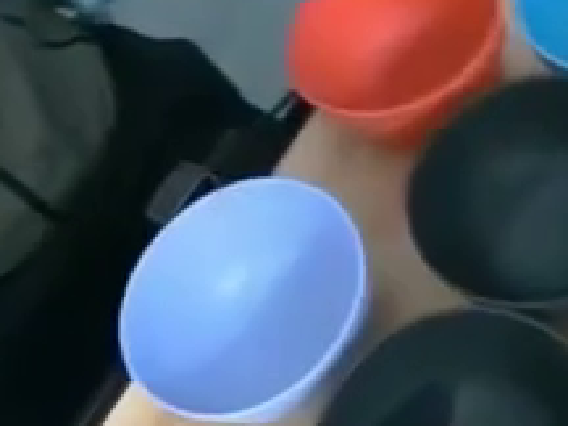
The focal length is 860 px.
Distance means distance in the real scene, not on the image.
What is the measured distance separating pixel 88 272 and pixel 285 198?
0.43 m

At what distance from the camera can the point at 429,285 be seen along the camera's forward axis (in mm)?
530

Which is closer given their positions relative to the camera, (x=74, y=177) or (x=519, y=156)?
(x=519, y=156)

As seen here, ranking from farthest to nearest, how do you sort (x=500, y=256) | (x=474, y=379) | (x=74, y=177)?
1. (x=74, y=177)
2. (x=500, y=256)
3. (x=474, y=379)

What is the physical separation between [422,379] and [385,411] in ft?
0.08

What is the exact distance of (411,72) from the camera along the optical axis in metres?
0.61

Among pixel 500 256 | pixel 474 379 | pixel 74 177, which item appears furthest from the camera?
pixel 74 177

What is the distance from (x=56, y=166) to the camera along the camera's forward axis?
926mm

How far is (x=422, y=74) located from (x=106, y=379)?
299 mm

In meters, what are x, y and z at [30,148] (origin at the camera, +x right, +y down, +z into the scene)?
(-0.233, -0.060, 0.893)

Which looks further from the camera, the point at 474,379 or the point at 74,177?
the point at 74,177

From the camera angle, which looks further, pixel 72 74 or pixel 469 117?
pixel 72 74

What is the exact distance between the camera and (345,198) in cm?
59.4

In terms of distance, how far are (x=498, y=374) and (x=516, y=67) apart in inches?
9.41

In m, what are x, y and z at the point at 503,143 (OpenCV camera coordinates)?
(0.132, -0.042, 0.501)

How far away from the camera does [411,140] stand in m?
0.56

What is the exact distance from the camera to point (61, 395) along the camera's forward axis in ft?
2.78

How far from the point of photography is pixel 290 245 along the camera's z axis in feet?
1.77

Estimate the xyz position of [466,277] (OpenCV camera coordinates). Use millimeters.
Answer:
(103, 36, 470)

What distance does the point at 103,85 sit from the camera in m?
1.00

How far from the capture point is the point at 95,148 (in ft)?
3.19

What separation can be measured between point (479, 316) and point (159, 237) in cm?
20.9

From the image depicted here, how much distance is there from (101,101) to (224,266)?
492 mm
